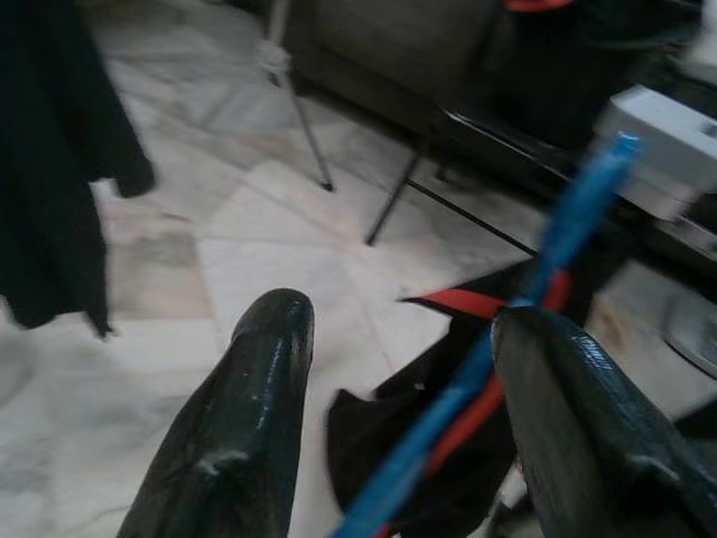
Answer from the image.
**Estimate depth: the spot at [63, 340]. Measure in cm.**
84.2 cm.

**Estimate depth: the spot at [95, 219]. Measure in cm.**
55.9 cm.

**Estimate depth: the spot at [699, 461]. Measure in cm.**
5.8 cm.

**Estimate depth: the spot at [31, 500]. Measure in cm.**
68.0 cm.

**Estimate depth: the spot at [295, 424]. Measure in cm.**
7.3 cm.

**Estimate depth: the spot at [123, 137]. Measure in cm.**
47.1 cm.

